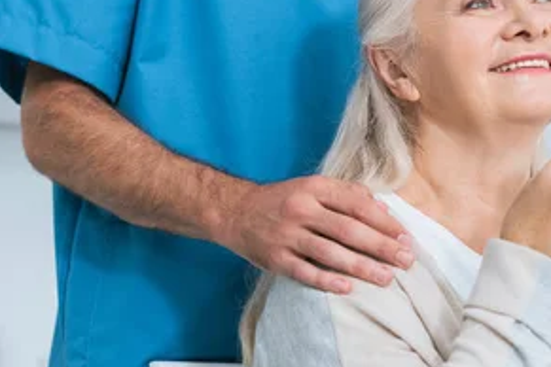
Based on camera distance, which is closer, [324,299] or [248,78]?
[324,299]

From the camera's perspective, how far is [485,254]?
97cm

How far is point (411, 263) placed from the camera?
1.05m

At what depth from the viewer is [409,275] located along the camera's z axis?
42.7 inches

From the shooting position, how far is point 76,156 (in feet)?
4.20

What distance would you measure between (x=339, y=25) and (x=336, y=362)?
54 centimetres

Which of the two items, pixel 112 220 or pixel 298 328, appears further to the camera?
pixel 112 220

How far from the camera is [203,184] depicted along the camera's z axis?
1.18 meters

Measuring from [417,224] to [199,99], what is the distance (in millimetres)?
320

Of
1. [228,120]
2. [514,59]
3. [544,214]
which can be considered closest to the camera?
[544,214]

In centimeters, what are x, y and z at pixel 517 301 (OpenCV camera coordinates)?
(17, 8, 94)

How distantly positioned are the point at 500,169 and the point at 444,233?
11cm

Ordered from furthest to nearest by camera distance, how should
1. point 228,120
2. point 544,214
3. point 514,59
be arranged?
point 228,120, point 514,59, point 544,214

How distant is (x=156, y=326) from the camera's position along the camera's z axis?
1.32 m

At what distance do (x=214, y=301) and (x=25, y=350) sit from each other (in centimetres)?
119

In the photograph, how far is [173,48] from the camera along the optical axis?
1.36 meters

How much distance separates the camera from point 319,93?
1436 millimetres

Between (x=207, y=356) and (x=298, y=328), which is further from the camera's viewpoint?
(x=207, y=356)

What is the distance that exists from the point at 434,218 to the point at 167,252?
29cm

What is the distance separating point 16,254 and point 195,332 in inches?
47.3

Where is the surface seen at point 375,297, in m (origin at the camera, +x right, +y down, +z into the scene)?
(0.08, 0.09, 1.05)

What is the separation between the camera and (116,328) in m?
1.31

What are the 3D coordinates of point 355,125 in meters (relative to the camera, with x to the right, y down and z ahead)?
(0.08, -0.06, 1.28)
